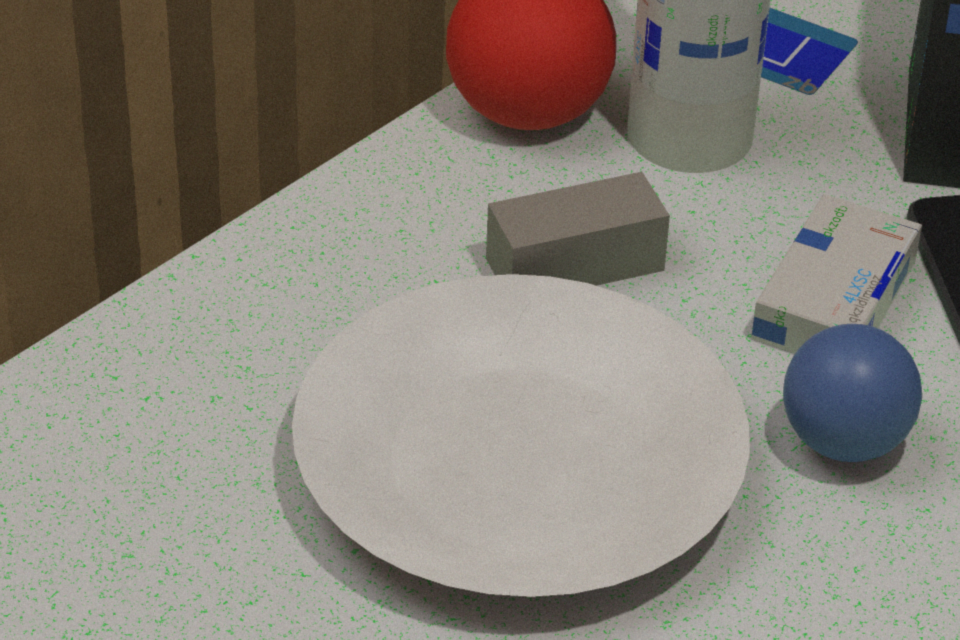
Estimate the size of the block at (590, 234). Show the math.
True size: about 8.3 cm
Edges: (486, 256), (669, 218)
Apparent size = sqrt((669 - 486)^2 + (256 - 218)^2) = 187 px
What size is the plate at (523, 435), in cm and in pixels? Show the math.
True size: about 18.5 cm
Edges: (293, 422), (749, 448)
Apparent size = sqrt((749 - 293)^2 + (448 - 422)^2) = 457 px
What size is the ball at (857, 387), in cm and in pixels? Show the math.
True size: about 5.6 cm
Edges: (803, 441), (901, 344)
Apparent size = sqrt((901 - 803)^2 + (441 - 344)^2) = 138 px
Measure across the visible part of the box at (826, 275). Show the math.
True size: about 5.0 cm
Edges: (786, 253), (887, 310)
Apparent size = sqrt((887 - 786)^2 + (310 - 253)^2) = 116 px
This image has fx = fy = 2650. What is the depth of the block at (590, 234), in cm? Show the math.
Distance = focal length * true size / apparent size = 2650 * 8.3 / 187 = 117.6 cm
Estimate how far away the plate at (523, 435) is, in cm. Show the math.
Distance = focal length * true size / apparent size = 2650 * 18.5 / 457 = 107.3 cm
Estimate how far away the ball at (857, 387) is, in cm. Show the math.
Distance = focal length * true size / apparent size = 2650 * 5.6 / 138 = 107.5 cm
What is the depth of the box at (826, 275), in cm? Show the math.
Distance = focal length * true size / apparent size = 2650 * 5.0 / 116 = 114.2 cm
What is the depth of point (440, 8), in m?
1.888
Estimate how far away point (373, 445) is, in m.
1.088
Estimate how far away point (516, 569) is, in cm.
103.5
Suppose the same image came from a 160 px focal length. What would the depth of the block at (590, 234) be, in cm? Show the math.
Distance = focal length * true size / apparent size = 160 * 8.3 / 187 = 7.1 cm
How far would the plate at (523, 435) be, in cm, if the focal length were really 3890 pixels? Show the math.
Distance = focal length * true size / apparent size = 3890 * 18.5 / 457 = 157.5 cm
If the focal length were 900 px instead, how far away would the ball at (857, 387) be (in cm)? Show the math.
Distance = focal length * true size / apparent size = 900 * 5.6 / 138 = 36.5 cm
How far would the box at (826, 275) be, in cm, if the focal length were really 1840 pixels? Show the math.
Distance = focal length * true size / apparent size = 1840 * 5.0 / 116 = 79.3 cm
